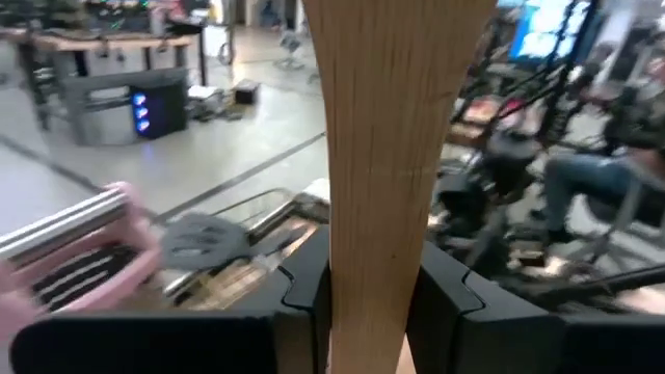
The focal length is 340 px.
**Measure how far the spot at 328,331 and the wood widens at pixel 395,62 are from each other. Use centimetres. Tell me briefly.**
Estimated: 6.6 centimetres.

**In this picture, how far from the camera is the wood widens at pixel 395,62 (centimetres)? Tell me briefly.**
5.8 centimetres.

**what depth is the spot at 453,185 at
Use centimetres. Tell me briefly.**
About 44.2 centimetres.

